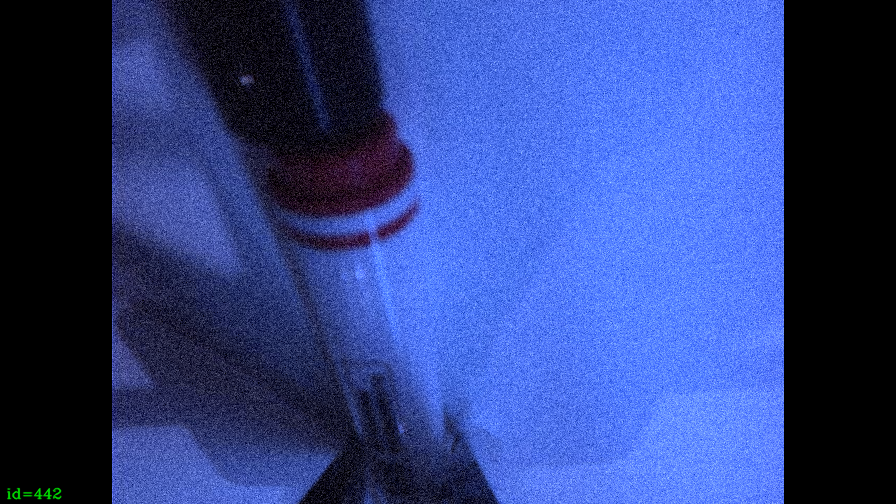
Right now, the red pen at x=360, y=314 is forty-five millimetres from the gripper tips.
